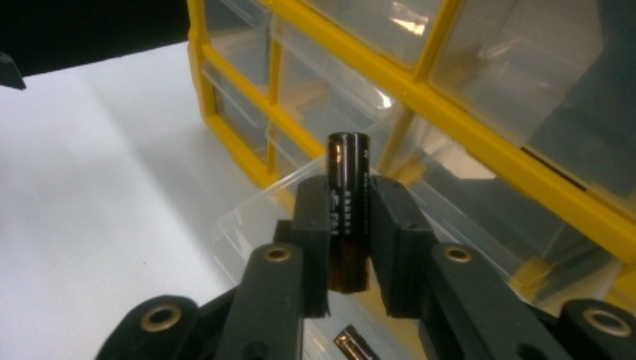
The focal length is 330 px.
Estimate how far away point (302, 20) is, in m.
0.211
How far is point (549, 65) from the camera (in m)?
0.130
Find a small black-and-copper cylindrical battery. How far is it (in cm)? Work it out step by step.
Location: (347, 144)
Edges: (348, 132), (348, 293)
Span in the image = 293 - 132 = 161 px
True span: about 4.4 cm
Depth = focal length * true span / span in the image = 330 * 4.4 / 161 = 9.0 cm
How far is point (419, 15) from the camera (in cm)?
16.1
